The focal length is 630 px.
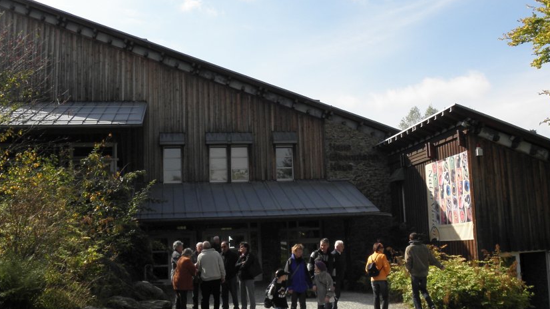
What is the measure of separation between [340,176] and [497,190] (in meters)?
7.27

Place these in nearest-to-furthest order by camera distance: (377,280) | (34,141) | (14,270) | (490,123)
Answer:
(14,270)
(377,280)
(490,123)
(34,141)

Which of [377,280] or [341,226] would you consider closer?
[377,280]

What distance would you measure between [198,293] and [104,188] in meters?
4.54

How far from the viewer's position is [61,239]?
36.9ft

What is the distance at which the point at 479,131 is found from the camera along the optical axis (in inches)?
624

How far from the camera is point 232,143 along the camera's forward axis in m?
22.0

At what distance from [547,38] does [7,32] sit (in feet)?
52.3

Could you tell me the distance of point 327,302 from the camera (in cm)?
1130

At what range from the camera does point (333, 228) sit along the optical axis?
69.7 ft

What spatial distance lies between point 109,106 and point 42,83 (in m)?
2.23

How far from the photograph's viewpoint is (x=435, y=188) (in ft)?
59.6

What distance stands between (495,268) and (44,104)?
1524 cm

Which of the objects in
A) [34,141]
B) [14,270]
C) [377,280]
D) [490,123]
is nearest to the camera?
[14,270]

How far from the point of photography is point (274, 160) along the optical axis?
22.2 meters

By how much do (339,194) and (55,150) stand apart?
9112mm

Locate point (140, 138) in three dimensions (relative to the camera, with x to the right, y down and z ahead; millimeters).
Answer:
(-4599, -534, 21677)

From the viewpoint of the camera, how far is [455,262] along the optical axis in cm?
1382

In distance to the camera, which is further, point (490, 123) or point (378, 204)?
point (378, 204)

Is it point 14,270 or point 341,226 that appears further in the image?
point 341,226

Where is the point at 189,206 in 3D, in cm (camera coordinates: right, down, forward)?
(-268, 164, 1982)

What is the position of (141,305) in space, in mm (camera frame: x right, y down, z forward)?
(-2463, 2793, 11714)

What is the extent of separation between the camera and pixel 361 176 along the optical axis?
22.4m
